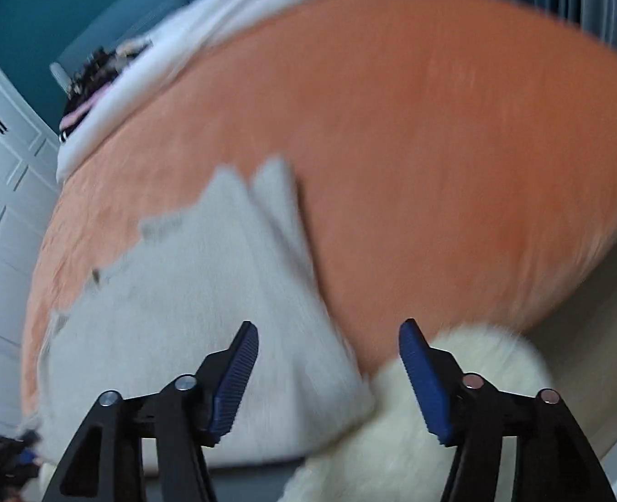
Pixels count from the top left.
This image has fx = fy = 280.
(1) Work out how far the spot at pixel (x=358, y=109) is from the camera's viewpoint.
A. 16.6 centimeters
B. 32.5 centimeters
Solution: B.
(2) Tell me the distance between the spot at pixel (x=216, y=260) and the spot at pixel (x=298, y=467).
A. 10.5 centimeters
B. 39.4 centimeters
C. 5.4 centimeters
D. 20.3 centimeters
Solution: D.
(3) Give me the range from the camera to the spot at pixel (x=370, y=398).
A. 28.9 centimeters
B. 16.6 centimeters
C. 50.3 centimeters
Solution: B.
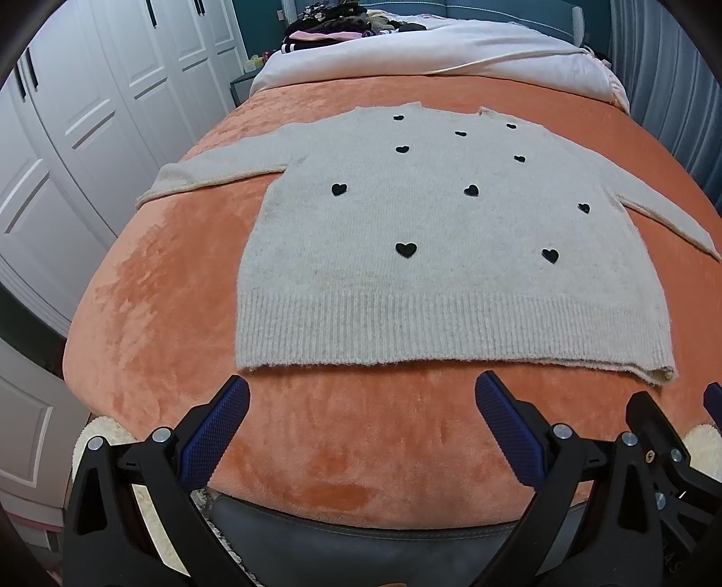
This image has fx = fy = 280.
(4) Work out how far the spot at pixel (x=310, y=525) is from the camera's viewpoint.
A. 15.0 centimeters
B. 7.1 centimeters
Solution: A.
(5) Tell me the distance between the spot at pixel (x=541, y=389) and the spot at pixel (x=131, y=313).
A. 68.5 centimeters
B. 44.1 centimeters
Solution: B.
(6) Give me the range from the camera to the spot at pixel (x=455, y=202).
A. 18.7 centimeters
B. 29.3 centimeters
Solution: B.
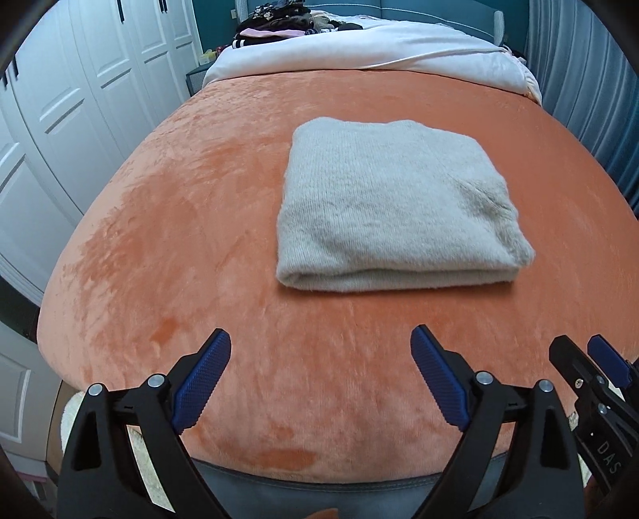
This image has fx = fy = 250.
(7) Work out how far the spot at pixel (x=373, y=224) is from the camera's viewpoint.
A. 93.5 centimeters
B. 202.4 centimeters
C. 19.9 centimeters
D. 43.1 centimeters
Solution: C.
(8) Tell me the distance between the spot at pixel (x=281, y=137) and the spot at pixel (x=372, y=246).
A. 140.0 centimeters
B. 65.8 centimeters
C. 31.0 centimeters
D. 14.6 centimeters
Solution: C.
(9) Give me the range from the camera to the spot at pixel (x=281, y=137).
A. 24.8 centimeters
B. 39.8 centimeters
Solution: B.
